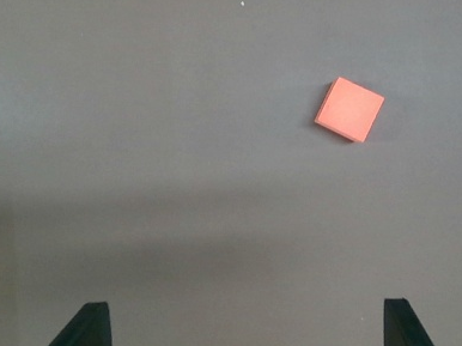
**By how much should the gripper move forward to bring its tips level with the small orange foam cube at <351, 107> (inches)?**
The axial distance from the jaws to the small orange foam cube at <351, 107> is 16.0 in.

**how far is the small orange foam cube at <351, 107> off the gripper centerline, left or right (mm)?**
I need to move sideways to line up with the small orange foam cube at <351, 107>, and the move is 103 mm right.

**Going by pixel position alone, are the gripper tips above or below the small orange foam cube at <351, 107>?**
The gripper tips appear below the small orange foam cube at <351, 107> in the 2D image.

